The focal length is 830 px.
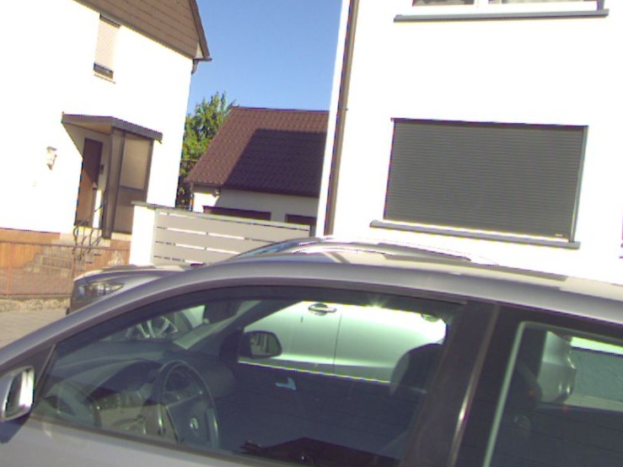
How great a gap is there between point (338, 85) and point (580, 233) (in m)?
3.58

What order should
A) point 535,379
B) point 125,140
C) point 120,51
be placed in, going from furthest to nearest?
point 120,51, point 125,140, point 535,379

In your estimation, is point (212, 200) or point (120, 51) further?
point (212, 200)

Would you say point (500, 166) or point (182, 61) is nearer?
point (500, 166)

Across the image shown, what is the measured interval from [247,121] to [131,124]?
11046 mm

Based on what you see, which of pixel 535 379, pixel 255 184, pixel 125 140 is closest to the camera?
pixel 535 379

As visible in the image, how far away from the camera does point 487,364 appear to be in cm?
194

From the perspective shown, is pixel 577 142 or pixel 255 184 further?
pixel 255 184

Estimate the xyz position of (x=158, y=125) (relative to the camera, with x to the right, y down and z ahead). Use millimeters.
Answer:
(-4012, -2768, 21642)

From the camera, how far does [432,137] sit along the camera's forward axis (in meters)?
11.6

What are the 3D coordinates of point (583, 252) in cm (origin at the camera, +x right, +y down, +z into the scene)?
(316, 22, 1089)

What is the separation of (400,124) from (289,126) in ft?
55.1

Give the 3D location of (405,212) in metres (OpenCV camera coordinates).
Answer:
(1.20, -0.28, 11.67)

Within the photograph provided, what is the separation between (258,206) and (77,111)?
9.15 metres

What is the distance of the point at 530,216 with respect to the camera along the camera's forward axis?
36.6 ft

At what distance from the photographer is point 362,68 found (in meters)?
11.9

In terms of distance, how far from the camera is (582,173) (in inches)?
433

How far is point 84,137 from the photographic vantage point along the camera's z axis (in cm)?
1857

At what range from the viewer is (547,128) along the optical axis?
36.7ft

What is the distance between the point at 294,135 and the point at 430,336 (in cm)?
2599

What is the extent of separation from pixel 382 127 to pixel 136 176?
858 cm

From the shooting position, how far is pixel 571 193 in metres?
11.0

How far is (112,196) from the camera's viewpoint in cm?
1820
